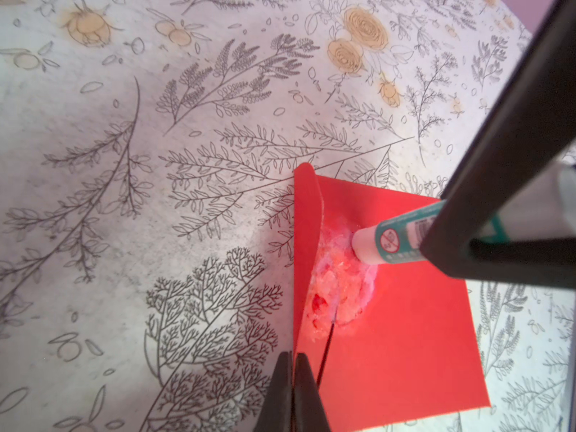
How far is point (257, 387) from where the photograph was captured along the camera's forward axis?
0.092 m

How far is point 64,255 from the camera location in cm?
8.9

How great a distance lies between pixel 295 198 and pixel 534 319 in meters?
0.173

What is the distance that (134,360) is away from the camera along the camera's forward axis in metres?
0.084

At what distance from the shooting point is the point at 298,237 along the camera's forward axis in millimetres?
110

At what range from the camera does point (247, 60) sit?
139 millimetres

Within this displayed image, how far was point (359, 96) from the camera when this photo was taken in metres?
0.158

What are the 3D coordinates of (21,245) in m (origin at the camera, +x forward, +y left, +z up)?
(0.086, 0.091, -0.009)

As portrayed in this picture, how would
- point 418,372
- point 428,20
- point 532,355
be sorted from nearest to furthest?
point 418,372
point 532,355
point 428,20

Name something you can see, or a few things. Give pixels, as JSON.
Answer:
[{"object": "glue stick", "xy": [396, 239]}]

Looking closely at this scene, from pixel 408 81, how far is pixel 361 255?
14.4 centimetres

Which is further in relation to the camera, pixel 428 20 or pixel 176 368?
pixel 428 20

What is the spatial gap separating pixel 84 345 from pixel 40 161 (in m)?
0.066

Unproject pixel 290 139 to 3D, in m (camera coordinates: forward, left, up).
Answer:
(0.132, -0.001, 0.038)

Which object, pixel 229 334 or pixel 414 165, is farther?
pixel 414 165

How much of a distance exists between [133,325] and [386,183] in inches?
5.44

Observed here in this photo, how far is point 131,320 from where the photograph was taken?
0.088 m

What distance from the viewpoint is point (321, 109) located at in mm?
145
